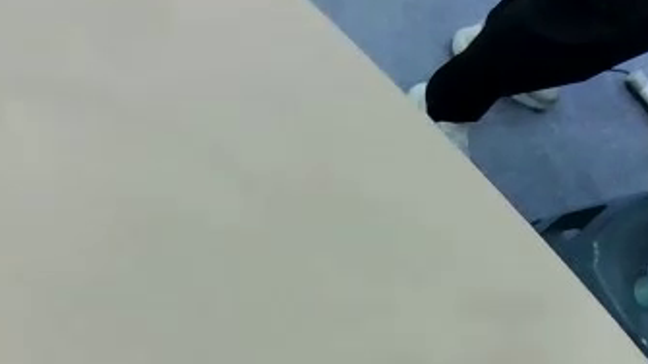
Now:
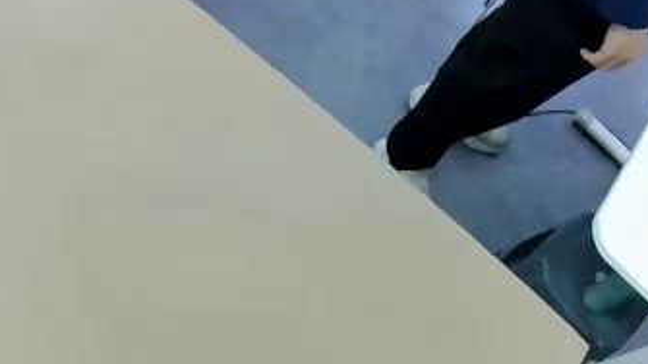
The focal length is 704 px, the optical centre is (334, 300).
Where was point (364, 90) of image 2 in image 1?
[403, 27]
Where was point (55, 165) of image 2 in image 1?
[17, 122]
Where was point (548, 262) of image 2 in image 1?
[599, 247]
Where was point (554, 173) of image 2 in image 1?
[601, 137]
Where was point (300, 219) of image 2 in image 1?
[334, 211]
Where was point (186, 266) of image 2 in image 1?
[181, 267]
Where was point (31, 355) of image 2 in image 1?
out of view
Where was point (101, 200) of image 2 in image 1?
[75, 172]
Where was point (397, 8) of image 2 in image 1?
out of view
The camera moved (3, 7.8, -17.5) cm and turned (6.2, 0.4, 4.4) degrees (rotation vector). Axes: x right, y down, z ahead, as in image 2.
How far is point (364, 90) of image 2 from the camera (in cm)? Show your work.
Match in image 1: (403, 27)
Lens distortion: too large to triangulate
Depth by eye ≈ 192.5 cm
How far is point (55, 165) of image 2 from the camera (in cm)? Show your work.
Match in image 1: (17, 122)
Lens distortion: too large to triangulate
Depth by eye ≈ 70.9 cm
